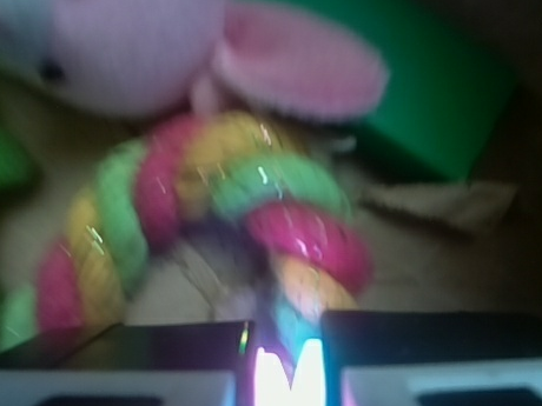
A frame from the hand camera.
From this vantage point, how far off is pixel (456, 246)?
78 millimeters
What is the depth value of pixel (522, 155)?
81 millimeters
the depth at pixel (55, 174)?
76 millimeters
I'd like the distance from the camera to pixel (41, 193).
75 millimeters
In this picture, how far from the camera is pixel (72, 158)?
77 millimeters
Work out how far pixel (522, 155) is from pixel (41, 193).
100 millimeters
From the camera, how far is pixel (31, 219)?
73 millimeters
Depth estimate for pixel (71, 147), please.
77 millimeters
